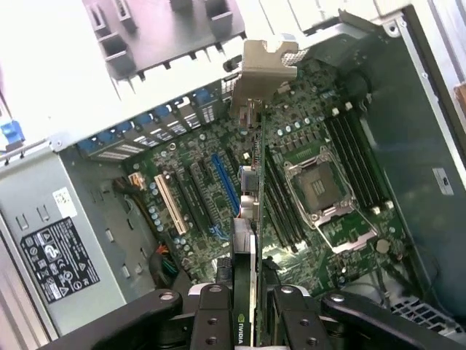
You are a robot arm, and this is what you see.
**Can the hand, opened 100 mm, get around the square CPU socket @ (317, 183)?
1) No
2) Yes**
2) Yes

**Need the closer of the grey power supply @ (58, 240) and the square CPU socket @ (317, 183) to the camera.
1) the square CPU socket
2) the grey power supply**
2) the grey power supply

